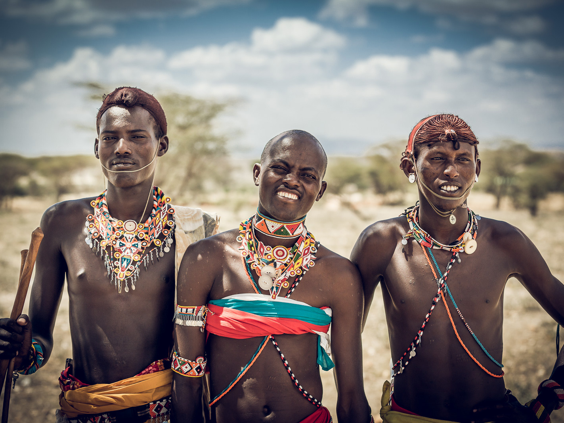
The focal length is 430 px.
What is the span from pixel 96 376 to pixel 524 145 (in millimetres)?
28351

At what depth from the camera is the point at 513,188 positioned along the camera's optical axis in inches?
901

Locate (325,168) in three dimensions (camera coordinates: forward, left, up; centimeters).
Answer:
(252, -25, 25)

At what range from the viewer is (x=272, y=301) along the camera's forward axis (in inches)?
91.3

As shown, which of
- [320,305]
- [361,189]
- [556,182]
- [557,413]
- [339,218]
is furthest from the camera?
[361,189]

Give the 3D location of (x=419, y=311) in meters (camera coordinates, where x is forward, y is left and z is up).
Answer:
(2.56, -0.81, -0.59)

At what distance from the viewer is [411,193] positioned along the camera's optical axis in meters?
28.8

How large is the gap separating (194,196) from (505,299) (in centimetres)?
1884

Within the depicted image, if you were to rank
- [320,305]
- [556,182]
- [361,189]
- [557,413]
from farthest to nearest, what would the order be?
[361,189], [556,182], [557,413], [320,305]

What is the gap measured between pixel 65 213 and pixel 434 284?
232cm

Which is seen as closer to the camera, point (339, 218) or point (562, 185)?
point (339, 218)

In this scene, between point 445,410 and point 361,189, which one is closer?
point 445,410

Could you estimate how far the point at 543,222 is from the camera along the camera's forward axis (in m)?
18.0

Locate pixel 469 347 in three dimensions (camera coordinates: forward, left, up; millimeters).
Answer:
(2522, -1091, -789)

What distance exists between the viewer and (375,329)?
22.4ft

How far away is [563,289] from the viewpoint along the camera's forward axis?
260cm

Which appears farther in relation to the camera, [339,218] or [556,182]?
[556,182]

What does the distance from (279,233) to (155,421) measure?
1306mm

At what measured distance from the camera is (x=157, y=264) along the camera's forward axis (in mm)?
2657

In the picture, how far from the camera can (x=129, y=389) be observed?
96.3 inches

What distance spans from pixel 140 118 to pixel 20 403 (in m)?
3.84

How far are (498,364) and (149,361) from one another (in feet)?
6.78

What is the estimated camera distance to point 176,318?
234 cm
